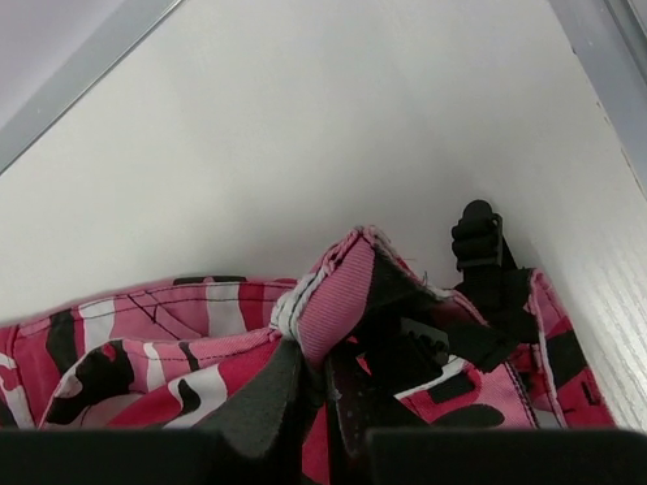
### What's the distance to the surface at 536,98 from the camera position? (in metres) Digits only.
0.190

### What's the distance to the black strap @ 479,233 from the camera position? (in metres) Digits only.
0.199

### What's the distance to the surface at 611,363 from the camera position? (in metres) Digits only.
0.190

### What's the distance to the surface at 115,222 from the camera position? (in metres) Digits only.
0.280

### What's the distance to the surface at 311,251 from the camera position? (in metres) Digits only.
0.235

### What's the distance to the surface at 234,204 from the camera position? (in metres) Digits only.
0.247

